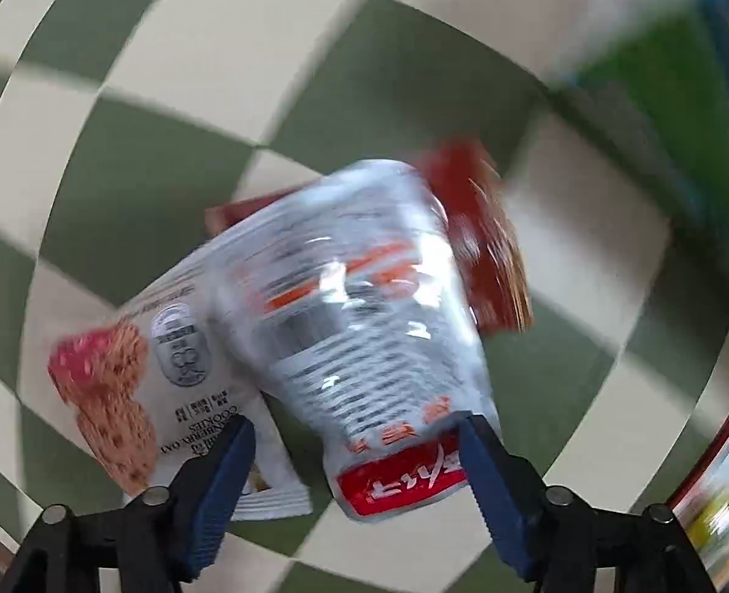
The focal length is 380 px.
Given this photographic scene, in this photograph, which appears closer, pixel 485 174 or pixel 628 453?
pixel 485 174

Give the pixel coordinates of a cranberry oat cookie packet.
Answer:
[132, 383]

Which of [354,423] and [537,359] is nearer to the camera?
[354,423]

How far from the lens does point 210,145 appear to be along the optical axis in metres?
0.119

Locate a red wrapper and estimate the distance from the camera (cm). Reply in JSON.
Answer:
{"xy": [482, 248], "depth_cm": 11.5}

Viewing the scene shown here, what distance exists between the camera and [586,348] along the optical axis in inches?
5.28

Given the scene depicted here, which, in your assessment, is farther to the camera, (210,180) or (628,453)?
(628,453)

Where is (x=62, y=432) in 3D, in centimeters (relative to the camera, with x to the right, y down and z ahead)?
(-14.9, 6.4, 13.3)

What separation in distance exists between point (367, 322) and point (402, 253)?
2.1 cm

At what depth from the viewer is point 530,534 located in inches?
2.09

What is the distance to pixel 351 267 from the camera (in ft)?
0.324

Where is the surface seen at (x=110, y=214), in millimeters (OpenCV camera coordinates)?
(-98, -34, 121)

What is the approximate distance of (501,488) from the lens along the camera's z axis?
0.230 ft

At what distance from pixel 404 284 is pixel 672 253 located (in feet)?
0.446

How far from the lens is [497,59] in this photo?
117 millimetres

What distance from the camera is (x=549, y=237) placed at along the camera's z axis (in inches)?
5.00

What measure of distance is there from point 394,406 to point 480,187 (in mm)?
75

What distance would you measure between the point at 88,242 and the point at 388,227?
11.9 centimetres

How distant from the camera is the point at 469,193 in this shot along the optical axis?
11.7 cm

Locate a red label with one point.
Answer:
(401, 477)
